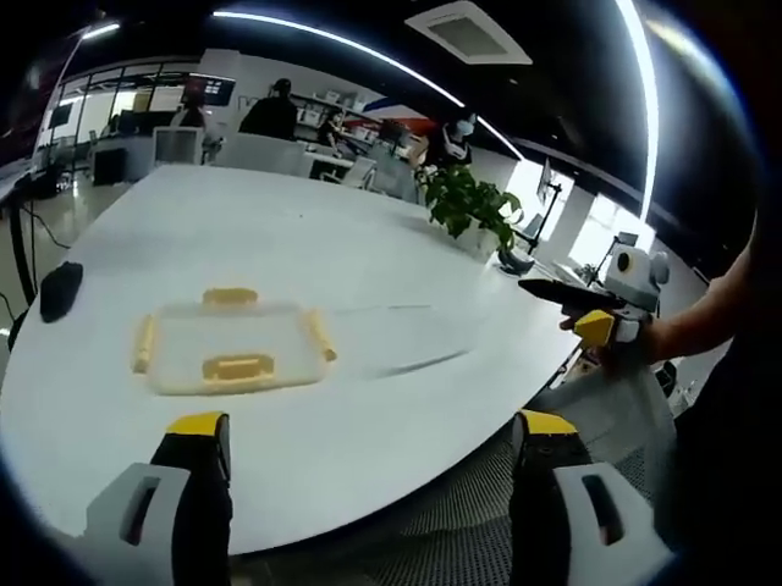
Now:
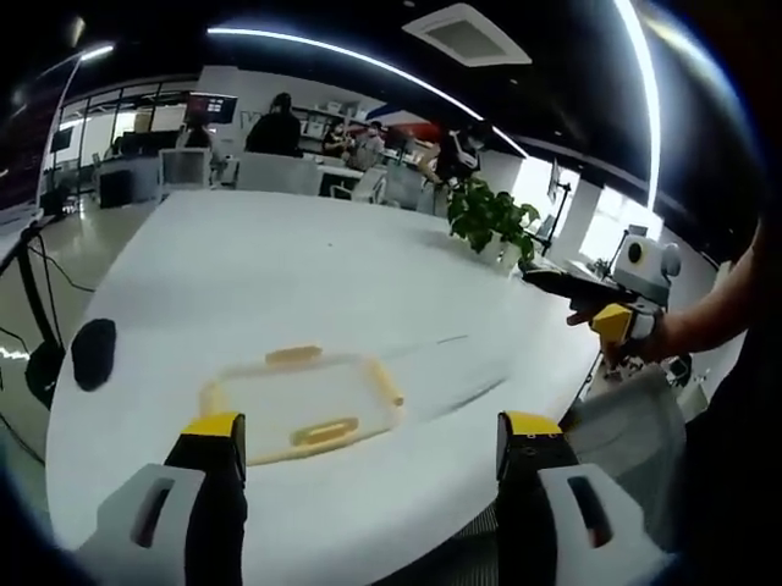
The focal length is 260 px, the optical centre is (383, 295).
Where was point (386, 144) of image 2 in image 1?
[380, 136]
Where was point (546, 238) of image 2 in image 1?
[533, 237]
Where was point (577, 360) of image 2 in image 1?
[551, 348]
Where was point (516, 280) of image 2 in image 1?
[494, 269]
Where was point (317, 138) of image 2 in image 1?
[312, 126]
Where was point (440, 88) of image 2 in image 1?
[439, 84]
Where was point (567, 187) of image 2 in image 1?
[558, 188]
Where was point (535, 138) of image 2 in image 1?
[532, 141]
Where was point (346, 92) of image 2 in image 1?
[345, 82]
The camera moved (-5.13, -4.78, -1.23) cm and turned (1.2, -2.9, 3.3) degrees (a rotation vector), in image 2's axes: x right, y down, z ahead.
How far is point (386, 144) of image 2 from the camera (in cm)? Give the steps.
Same point in image 1: (380, 136)
Lens distortion: too large to triangulate
Estimated depth ≈ 406.2 cm
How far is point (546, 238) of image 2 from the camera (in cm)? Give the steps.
Same point in image 1: (533, 237)
Lens distortion: too large to triangulate
Estimated depth ≈ 204.0 cm
